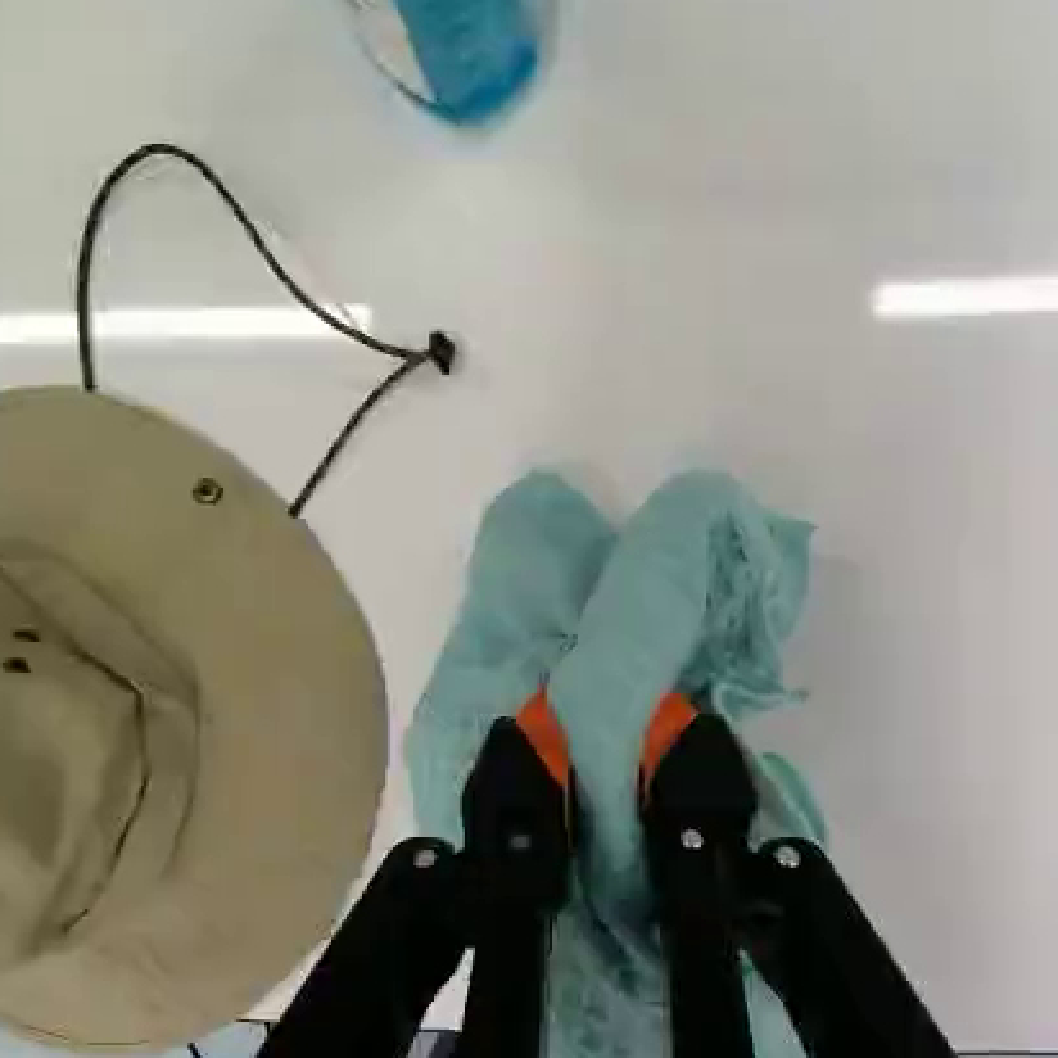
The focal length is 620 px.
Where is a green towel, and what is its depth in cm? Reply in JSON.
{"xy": [645, 584], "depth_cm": 14.8}
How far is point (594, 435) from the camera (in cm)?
27.2
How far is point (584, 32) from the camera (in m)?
0.265
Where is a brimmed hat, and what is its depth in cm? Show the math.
Position in the image: (286, 697)
Edges: (71, 389), (71, 1046)
Size in the image = 1046 - 389 = 657 px
Real size ≈ 31.2 cm
Distance = focal length · real size / size in the image = 620 · 31.2 / 657 = 29.4 cm
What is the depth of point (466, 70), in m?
0.238
